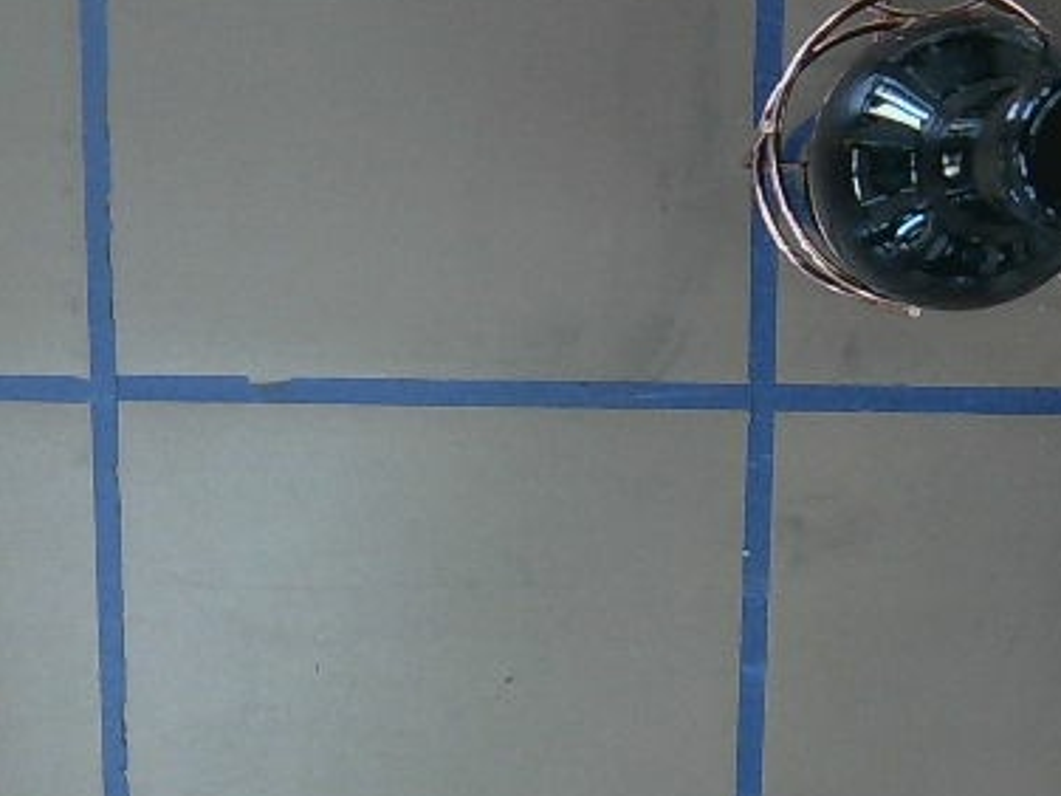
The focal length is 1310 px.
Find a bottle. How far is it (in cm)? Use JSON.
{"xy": [972, 151], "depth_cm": 26.4}
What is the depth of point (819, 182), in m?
0.328
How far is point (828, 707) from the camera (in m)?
0.499
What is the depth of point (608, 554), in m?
0.495
